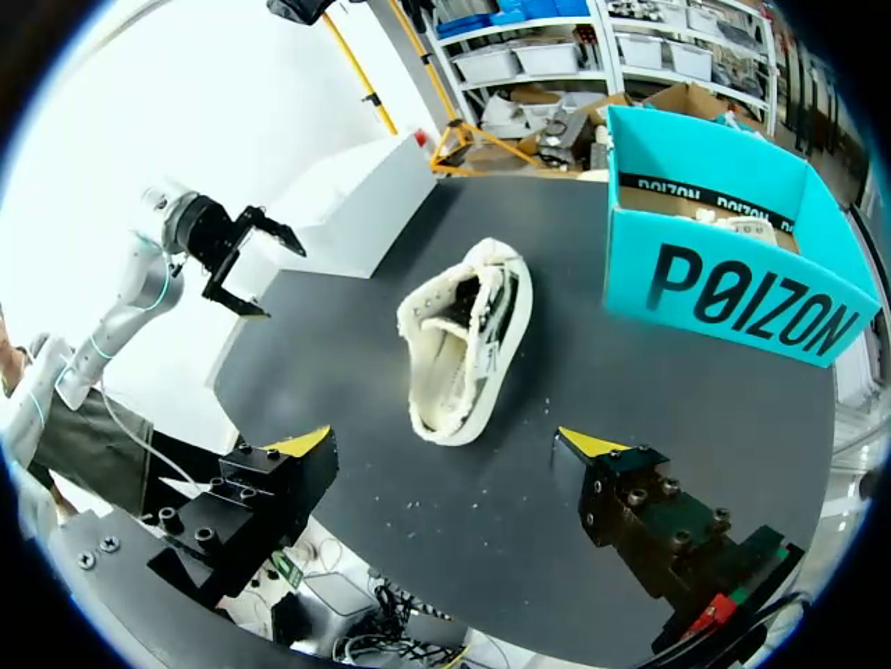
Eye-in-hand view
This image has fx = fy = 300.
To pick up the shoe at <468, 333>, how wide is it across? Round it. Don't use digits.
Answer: thirteen centimetres
